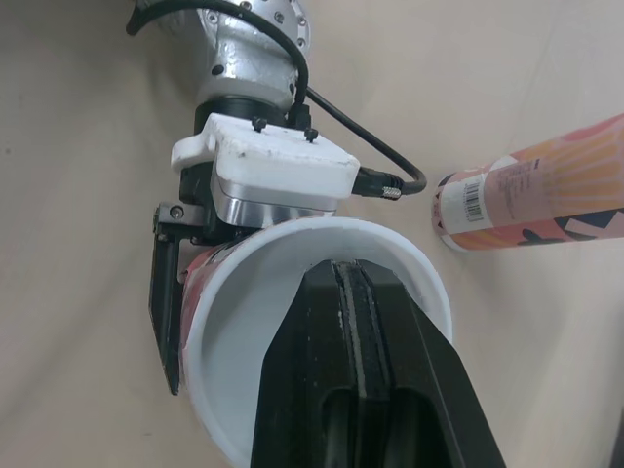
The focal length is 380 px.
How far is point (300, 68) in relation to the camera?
18.5 centimetres

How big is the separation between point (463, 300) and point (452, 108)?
0.507 feet

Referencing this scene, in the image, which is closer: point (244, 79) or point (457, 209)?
point (244, 79)

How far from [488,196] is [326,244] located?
179 mm

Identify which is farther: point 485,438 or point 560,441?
point 560,441

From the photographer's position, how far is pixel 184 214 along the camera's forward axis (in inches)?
6.34

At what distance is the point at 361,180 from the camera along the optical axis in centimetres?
14.3

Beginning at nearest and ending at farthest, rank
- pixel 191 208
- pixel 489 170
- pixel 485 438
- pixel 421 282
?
1. pixel 485 438
2. pixel 421 282
3. pixel 191 208
4. pixel 489 170

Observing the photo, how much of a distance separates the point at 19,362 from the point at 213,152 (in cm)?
14.5

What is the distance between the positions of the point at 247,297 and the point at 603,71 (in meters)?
0.475

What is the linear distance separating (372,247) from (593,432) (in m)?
0.377

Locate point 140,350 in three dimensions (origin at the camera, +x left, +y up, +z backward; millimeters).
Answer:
(92, -61, -203)

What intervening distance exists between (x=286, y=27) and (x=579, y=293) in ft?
1.140

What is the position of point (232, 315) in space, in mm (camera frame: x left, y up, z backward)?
(22, -21, -104)

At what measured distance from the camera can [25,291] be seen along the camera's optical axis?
0.187 m

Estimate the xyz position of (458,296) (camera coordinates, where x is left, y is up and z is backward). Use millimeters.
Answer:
(-112, -46, -294)

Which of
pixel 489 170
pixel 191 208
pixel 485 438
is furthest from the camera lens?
pixel 489 170

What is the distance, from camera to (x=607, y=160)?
0.596ft

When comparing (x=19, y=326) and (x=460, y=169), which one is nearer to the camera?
(x=19, y=326)

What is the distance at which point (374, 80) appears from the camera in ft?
0.921

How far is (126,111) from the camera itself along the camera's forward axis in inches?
8.34

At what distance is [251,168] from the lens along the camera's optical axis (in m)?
0.122

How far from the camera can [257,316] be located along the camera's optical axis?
0.109 m
